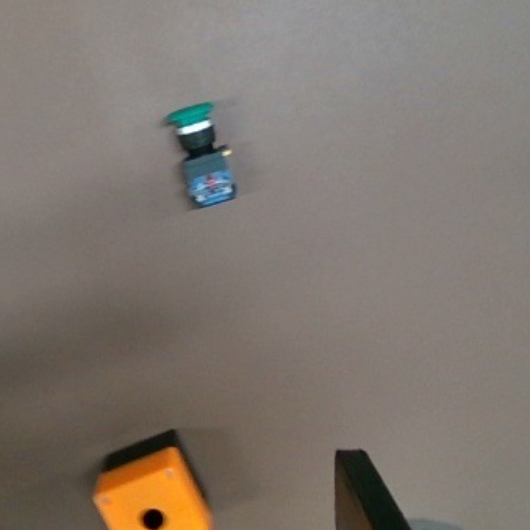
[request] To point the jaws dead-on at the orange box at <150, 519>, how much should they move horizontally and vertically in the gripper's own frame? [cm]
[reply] Aligning the claw with the orange box at <150, 519> in gripper coordinates takes 2.5 cm to the left and 21.3 cm down.
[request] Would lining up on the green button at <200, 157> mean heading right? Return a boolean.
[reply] true
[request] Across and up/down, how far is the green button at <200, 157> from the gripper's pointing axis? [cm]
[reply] It's 1.6 cm to the right and 8.9 cm up in the gripper's frame.
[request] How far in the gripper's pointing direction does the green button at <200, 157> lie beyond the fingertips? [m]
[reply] Close to 0.322 m.
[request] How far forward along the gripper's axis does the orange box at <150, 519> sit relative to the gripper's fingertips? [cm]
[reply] About 32.1 cm, forward only.
